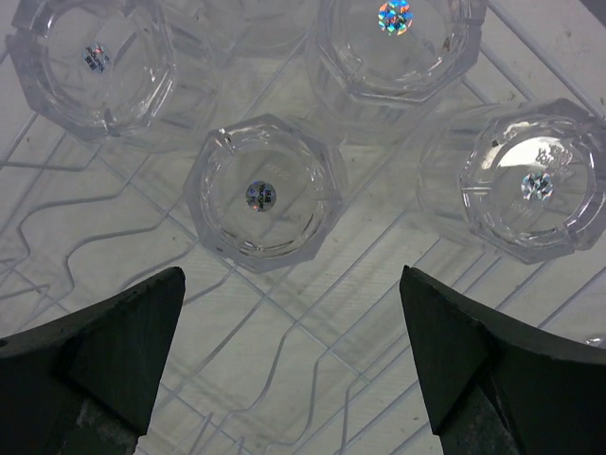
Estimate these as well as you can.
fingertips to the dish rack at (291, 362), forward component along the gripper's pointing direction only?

36 mm.

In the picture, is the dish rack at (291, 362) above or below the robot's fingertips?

Below.

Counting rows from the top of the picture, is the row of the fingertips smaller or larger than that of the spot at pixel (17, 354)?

Smaller.

